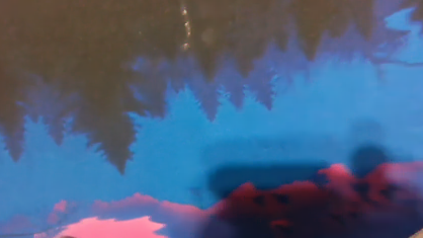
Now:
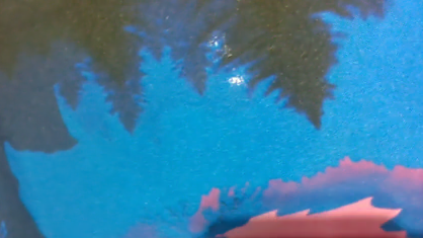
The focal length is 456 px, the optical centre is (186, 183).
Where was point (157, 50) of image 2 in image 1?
[34, 117]
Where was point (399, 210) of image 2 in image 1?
[164, 224]
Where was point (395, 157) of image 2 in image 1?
[163, 195]
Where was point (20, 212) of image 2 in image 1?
out of view
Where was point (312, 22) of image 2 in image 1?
[124, 116]
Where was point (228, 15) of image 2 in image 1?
[77, 104]
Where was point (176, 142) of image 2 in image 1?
[42, 171]
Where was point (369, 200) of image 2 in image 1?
[148, 217]
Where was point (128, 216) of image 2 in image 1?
[11, 209]
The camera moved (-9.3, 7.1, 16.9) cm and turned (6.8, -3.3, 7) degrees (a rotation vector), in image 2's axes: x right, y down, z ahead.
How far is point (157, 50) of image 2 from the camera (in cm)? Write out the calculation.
Same point in image 1: (34, 117)
Lens distortion: small
With the camera's turn undone = (34, 117) rotated by (-6.8, 3.3, -7) degrees = (60, 189)
Disparity in y = 189 − 50 = 139 px
Pixels from centre = 189 − 183 = 6 px
Depth = (focal length × move down − pixels from centre × move ahead) ÷ disparity = (456 × 7.1 − 6 × 16.9) ÷ 139 = (3237.6 − 101.4) ÷ 139 = 3136.2 ÷ 139 = 22.6 cm
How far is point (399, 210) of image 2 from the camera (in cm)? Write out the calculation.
Same point in image 1: (164, 224)
Lens distortion: small
With the camera's turn undone = (164, 224) rotated by (-6.8, 3.3, -7) degrees = (199, 280)
Disparity in x = 199 − 399 = -200 px
Pixels from centre = 199 − 186 = 13 px
Depth = (focal length × move right − pixels from centre × move ahead) ÷ disparity = (456 × (-9.3) − 13 × 16.9) ÷ (-200) = (-4240.8 − 219.7) ÷ (-200) = -4460.5 ÷ (-200) = 22.3 cm
